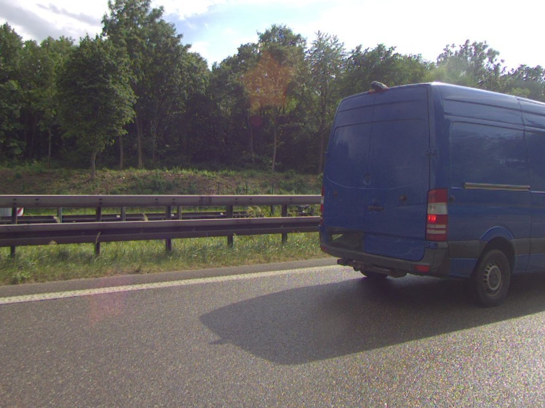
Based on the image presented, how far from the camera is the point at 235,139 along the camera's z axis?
213 feet

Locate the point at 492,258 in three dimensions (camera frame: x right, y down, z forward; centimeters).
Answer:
(267, 63, 637)

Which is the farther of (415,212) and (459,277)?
(459,277)

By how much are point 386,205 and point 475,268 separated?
4.97ft

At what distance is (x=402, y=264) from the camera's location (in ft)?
17.5

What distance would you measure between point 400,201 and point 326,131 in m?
1.22

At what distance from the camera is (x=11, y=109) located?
48663 millimetres

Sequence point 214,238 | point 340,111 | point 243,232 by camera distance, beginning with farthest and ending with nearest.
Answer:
point 243,232 → point 214,238 → point 340,111

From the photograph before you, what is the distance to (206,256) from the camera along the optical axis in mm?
8312

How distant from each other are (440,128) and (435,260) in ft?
4.71

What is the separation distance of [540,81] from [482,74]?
15.9 m

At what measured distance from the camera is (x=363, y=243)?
5.58 meters

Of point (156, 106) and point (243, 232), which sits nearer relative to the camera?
point (243, 232)

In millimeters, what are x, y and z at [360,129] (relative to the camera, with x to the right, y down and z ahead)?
(982, -821, 5622)

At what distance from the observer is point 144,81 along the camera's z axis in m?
50.4

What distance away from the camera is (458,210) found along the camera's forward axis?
5.87m

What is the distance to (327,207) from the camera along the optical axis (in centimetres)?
596

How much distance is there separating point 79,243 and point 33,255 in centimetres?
117

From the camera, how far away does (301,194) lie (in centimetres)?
635

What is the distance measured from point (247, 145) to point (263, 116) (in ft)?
14.1

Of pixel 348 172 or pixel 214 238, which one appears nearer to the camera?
pixel 348 172

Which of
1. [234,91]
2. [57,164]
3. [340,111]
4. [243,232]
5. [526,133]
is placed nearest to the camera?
[340,111]

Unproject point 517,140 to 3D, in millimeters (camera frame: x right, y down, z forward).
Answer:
(3152, -814, 6722)
